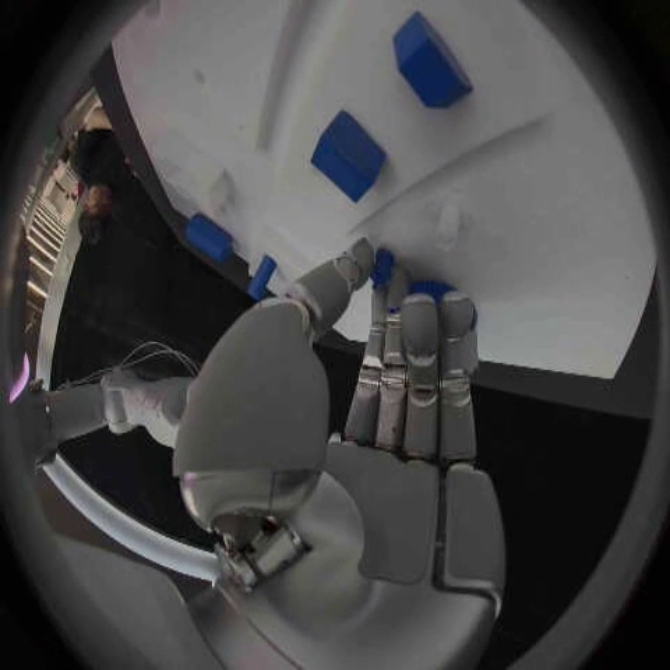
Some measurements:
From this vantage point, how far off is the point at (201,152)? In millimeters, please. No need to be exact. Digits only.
91
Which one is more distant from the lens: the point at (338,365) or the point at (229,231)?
point at (338,365)
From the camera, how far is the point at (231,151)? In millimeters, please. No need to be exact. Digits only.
88
